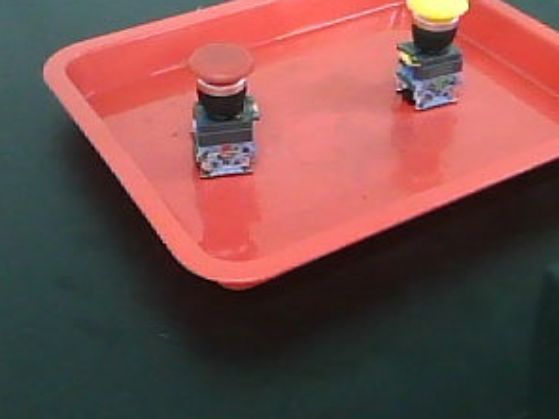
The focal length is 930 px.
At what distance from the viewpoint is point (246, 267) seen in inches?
18.19

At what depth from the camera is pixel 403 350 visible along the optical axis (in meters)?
0.465

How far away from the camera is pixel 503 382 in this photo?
45.2 cm

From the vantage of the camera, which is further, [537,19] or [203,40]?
[537,19]

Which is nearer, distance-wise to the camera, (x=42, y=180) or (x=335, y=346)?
(x=335, y=346)

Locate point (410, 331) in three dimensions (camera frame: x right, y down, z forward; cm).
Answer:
(6.5, 6.0, 47.4)

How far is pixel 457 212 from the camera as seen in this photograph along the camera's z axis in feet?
1.783

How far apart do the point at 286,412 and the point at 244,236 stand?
11.5 centimetres

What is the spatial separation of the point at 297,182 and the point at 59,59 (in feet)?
0.612

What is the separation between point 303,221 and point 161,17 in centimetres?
26.9

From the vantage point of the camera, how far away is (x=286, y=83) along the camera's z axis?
646mm

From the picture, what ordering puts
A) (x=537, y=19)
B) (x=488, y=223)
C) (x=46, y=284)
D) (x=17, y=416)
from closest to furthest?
(x=17, y=416), (x=46, y=284), (x=488, y=223), (x=537, y=19)

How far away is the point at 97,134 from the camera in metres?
0.545

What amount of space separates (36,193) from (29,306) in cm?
9.2

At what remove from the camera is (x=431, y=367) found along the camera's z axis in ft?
1.501

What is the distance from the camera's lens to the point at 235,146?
0.550m

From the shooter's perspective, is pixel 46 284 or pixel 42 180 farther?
pixel 42 180

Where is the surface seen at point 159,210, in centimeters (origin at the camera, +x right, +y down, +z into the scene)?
(-6.3, 0.0, 49.3)

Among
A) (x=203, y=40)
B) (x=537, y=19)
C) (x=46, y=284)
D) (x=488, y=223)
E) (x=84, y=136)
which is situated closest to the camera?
(x=46, y=284)

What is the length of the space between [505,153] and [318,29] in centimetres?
19.4

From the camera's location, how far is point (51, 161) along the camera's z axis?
578mm

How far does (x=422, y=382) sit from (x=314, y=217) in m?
0.122

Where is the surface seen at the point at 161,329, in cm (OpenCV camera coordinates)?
(-5.9, 5.9, 47.3)
